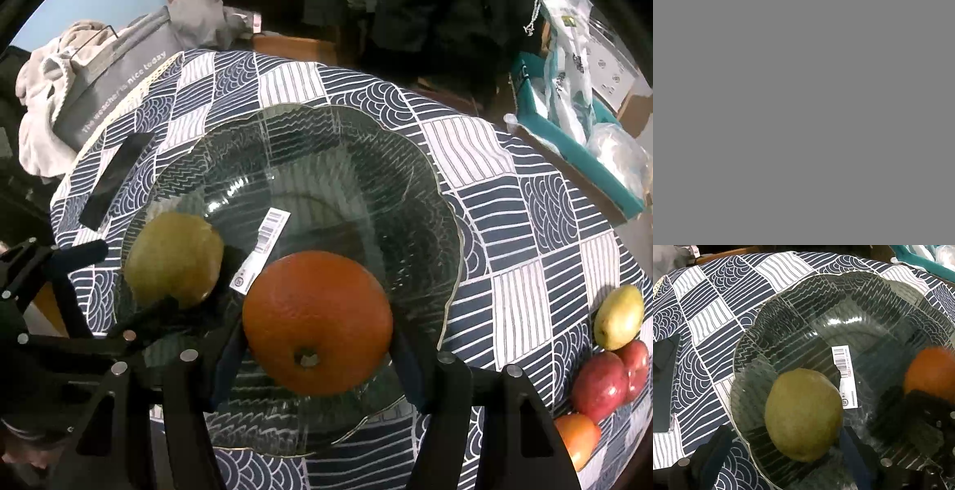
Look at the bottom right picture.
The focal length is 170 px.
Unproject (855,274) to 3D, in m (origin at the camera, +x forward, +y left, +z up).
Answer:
(0.185, -0.066, 0.116)

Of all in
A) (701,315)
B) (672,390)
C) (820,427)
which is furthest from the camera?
(701,315)

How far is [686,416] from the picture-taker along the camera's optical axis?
0.17 m

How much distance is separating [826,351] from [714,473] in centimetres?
16.5

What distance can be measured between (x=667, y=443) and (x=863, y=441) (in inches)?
9.26

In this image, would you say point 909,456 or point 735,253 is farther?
point 735,253

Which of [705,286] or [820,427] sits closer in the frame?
[820,427]

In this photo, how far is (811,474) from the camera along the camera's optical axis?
138mm

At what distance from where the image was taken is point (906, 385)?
0.12 m

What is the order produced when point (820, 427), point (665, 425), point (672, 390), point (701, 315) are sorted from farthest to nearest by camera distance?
1. point (701, 315)
2. point (672, 390)
3. point (665, 425)
4. point (820, 427)

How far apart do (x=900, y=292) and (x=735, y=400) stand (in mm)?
215

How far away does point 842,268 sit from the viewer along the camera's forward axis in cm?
23.7

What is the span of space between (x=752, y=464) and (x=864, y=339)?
0.19 metres

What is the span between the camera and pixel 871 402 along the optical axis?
0.559ft

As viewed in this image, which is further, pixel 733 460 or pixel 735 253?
pixel 735 253

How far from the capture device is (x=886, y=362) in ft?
0.61

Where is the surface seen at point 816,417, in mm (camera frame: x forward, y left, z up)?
(103, -8, -31)

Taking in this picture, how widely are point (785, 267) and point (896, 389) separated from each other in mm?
234

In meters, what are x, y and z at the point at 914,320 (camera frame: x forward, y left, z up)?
(0.173, -0.137, 0.061)

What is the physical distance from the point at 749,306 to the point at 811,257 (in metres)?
0.14

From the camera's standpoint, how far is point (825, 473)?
0.14m

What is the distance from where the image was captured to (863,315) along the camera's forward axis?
20.7cm

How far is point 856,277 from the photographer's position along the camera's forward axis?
0.19 m
